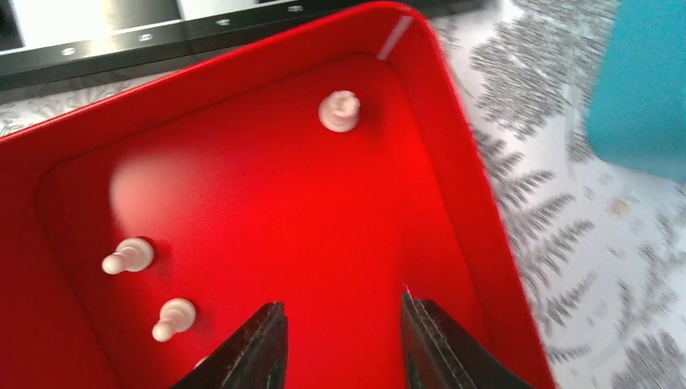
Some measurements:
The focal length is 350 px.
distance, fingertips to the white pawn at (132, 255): 11.4cm
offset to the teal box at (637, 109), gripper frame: 12.8cm to the right / 4.1cm up / 9.0cm forward
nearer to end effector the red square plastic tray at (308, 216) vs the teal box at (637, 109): the red square plastic tray
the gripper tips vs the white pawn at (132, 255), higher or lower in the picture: lower
